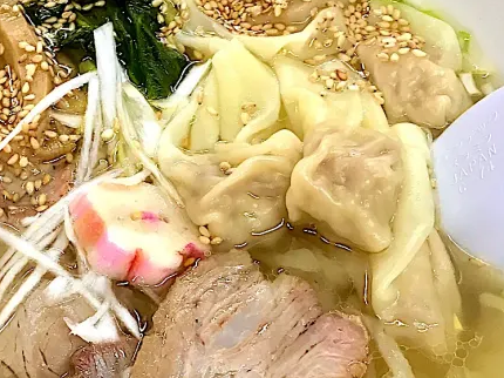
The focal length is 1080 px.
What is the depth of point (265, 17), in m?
0.29
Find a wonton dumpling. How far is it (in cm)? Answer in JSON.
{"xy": [415, 261], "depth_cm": 23.9}
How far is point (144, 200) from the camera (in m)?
0.25
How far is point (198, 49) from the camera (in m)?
0.28
